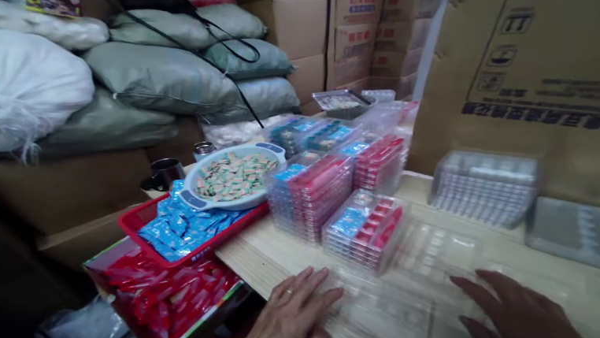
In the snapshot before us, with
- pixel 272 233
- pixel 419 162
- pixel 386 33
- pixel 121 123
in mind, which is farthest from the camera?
pixel 386 33

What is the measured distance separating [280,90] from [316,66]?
445mm

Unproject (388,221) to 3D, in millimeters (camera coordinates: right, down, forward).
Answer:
(147, 115, 436)

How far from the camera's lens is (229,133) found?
1139 mm

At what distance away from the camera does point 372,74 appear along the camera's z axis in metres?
2.014

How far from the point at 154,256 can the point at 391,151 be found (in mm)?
492

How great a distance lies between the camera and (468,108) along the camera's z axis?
0.510m

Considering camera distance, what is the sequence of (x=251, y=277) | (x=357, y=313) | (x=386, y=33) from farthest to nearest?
(x=386, y=33), (x=251, y=277), (x=357, y=313)

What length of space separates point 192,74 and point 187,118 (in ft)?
0.930

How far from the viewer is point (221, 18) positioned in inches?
41.52

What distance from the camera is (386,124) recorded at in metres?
0.911

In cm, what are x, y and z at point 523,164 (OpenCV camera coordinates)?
(42.3, -1.3, 50.5)

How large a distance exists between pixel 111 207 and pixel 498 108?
1.329 metres

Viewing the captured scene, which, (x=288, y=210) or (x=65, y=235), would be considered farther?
(x=65, y=235)

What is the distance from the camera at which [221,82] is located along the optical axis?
2.992ft

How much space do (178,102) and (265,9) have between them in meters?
0.790

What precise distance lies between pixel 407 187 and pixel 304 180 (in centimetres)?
37.5

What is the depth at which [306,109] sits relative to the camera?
5.059 ft

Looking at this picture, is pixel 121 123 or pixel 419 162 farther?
pixel 121 123

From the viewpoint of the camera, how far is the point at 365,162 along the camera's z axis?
48.8cm

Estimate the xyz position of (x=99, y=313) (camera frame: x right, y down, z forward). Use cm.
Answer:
(-76.3, 72.5, 93.9)

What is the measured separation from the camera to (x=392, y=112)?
0.956 meters

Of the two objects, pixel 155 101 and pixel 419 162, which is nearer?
pixel 419 162
